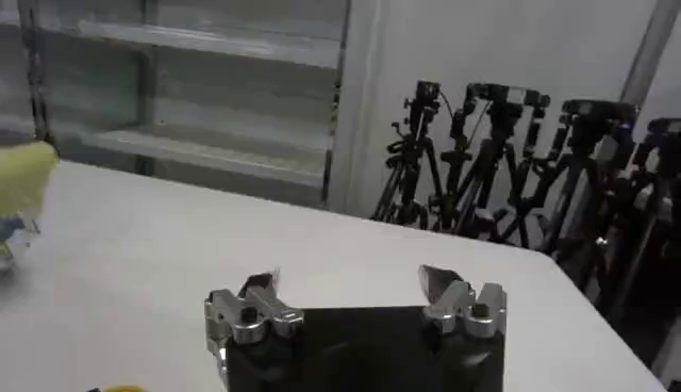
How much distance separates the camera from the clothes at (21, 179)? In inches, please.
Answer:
around 11.9 inches
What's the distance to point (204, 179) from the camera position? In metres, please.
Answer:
around 1.561 metres
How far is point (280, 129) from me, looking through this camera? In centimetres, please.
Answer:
around 148.3 centimetres
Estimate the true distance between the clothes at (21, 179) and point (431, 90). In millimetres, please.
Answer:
around 949 millimetres
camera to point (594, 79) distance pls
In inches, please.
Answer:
around 56.5 inches
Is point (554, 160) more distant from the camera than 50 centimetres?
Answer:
yes
